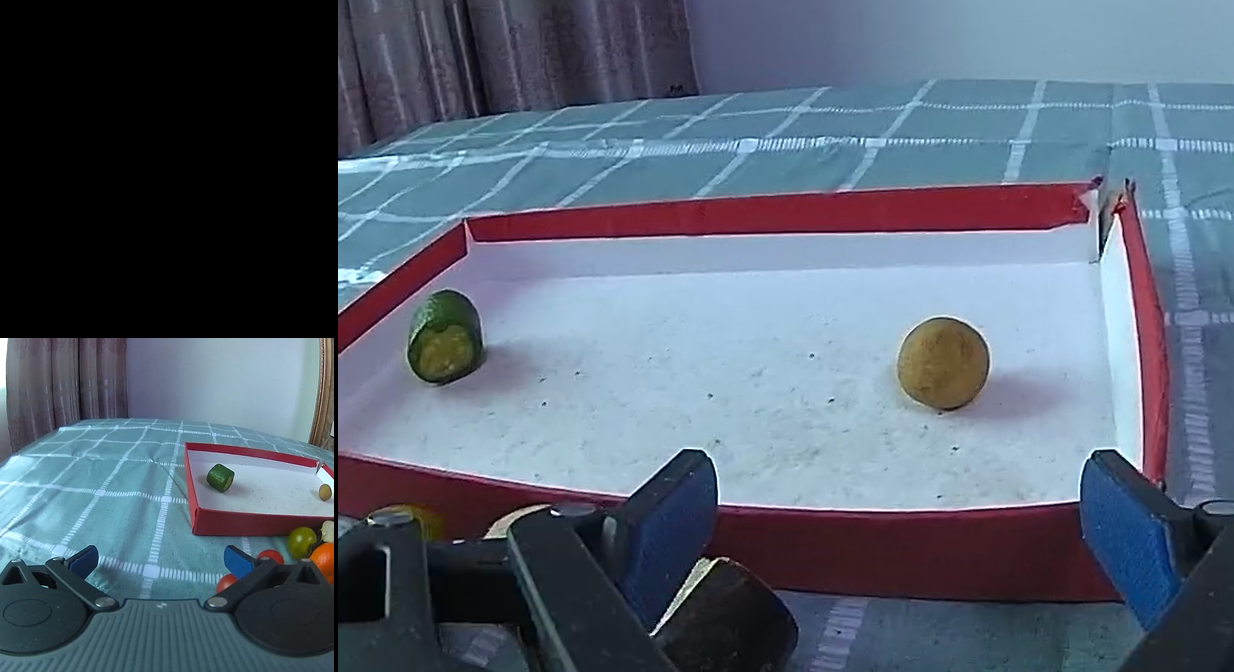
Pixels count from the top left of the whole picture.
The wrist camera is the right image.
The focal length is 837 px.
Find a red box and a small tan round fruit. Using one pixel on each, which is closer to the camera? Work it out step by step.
Red box: pixel (942, 555), depth: about 18.5 cm
Small tan round fruit: pixel (942, 362), depth: about 25.8 cm
Comparison: 18.5 < 25.8
Answer: red box
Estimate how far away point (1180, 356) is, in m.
0.281
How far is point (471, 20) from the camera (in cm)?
105.8
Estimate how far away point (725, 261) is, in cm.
36.9
